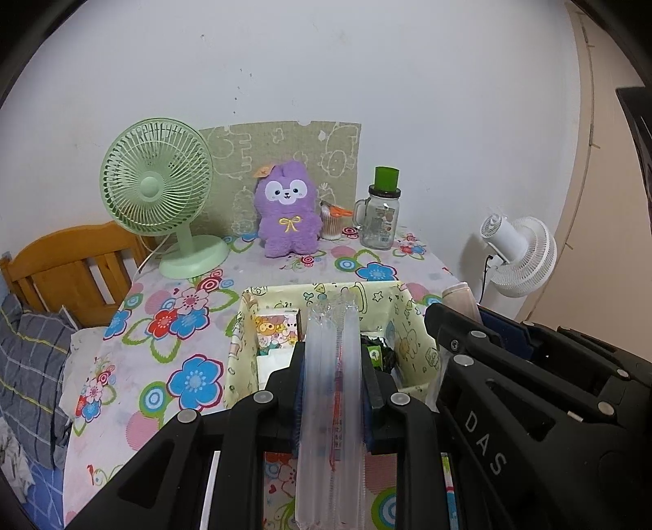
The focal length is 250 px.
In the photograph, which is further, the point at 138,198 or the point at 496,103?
the point at 496,103

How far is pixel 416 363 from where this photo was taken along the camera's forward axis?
249 millimetres

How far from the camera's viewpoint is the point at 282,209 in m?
0.50

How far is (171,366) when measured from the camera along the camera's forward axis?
0.29 metres

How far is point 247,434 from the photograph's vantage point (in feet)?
0.19

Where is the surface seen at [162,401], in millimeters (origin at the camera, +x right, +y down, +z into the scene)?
(-214, 151, 246)

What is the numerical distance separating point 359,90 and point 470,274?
0.79m

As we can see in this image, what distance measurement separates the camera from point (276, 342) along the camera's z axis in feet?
0.91

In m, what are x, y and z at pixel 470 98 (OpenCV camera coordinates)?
(0.417, -0.549, 0.494)

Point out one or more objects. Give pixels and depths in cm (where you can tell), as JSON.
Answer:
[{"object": "green desk fan", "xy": [159, 192], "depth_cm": 31.4}, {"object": "white fan", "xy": [518, 253], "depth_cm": 61.7}, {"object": "clear plastic packet", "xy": [332, 391]}, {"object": "pale yellow fabric basket", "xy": [245, 326], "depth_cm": 24.9}, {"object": "purple plush toy", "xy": [287, 208], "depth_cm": 50.0}, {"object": "small cup", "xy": [332, 222], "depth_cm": 57.6}]

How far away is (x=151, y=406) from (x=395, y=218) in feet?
1.88

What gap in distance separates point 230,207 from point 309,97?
0.34 metres

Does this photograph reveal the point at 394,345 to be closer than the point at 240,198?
Yes

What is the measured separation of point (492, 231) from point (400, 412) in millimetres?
749

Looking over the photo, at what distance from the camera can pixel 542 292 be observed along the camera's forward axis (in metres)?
0.94

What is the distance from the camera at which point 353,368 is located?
9.4 centimetres

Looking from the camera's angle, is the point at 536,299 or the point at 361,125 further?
the point at 536,299

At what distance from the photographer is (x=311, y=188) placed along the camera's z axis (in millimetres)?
530
